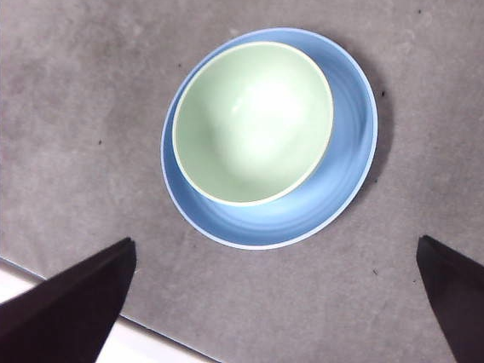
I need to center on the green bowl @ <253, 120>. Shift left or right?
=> Measured against the claw, the green bowl @ <253, 120> lies left.
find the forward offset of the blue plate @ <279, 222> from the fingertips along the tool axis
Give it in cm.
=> In the gripper's forward direction, the gap from the tips to the blue plate @ <279, 222> measures 18.1 cm.
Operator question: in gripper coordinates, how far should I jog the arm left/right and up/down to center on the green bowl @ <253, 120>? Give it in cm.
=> The sideways and vertical offset from the gripper's axis to the green bowl @ <253, 120> is 2.2 cm left and 2.7 cm down.
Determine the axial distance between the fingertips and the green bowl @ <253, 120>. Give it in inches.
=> The axial distance from the jaws to the green bowl @ <253, 120> is 9.7 in.
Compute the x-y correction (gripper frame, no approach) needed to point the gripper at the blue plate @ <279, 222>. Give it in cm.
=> The in-plane displacement from the gripper axis to the blue plate @ <279, 222> amounts to 0.3 cm right and 9.9 cm down.
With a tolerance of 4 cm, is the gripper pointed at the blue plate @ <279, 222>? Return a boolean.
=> false
